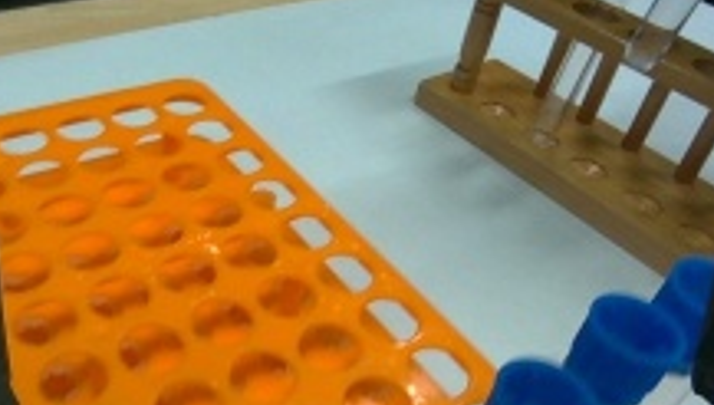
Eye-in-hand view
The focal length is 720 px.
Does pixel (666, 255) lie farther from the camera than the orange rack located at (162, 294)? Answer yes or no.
Yes

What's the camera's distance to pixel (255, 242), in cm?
23.8 cm

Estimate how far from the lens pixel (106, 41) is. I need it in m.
0.422 m

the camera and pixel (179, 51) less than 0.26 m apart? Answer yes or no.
No

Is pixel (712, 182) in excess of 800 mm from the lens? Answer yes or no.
No

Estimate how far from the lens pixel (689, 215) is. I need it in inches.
13.9 in

